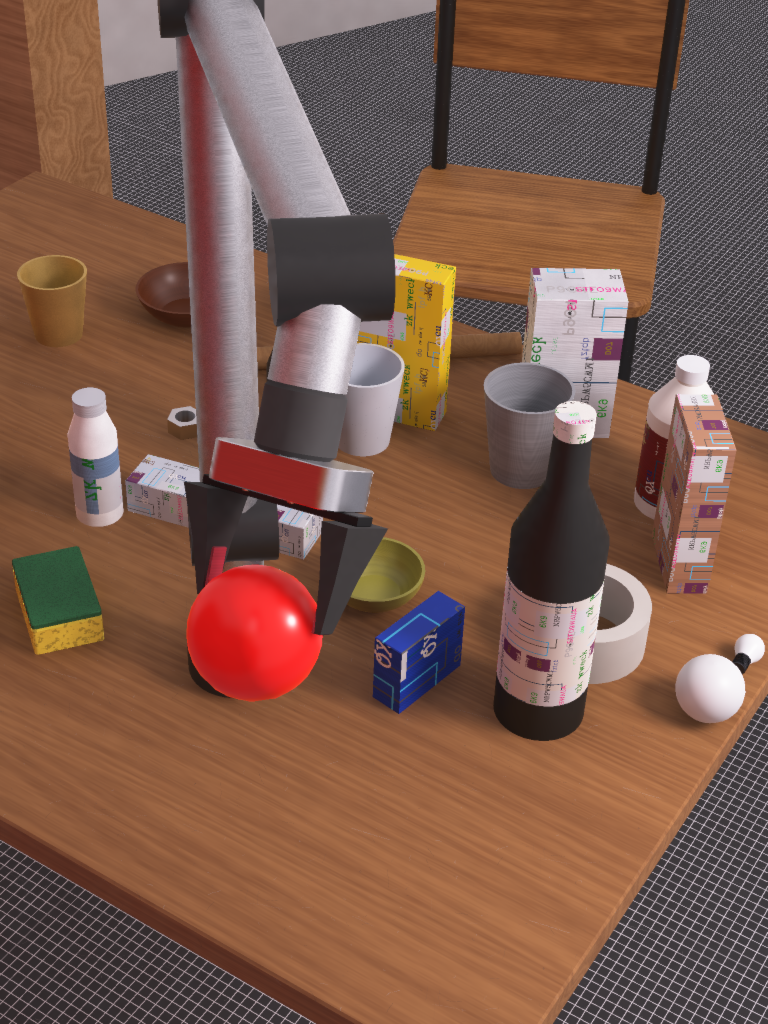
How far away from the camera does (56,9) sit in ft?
7.83

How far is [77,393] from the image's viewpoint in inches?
58.39

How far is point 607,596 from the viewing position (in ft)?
4.76

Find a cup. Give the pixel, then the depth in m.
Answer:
[521,430], 1.555 m

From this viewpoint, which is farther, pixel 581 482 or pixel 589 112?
pixel 589 112

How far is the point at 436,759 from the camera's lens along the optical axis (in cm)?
132.5

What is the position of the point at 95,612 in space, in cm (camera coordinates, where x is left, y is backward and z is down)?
(24.6, -139.8, 8.6)

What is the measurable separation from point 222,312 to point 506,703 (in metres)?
0.40

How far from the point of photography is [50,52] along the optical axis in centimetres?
240.9

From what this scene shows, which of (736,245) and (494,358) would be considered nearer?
(494,358)

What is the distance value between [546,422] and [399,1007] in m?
0.61

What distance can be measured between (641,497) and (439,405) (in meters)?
0.23

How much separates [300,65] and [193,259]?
3.41 meters

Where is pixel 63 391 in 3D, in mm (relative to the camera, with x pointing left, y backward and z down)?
(336, -1718, -126)

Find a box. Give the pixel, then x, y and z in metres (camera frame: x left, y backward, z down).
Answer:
(579, 332), at (-0.191, -1.601, -0.175)

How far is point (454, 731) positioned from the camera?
4.429 ft

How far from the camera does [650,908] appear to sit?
224.6cm

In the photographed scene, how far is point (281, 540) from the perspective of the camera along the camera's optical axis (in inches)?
59.48

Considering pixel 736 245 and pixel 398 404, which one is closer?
pixel 398 404
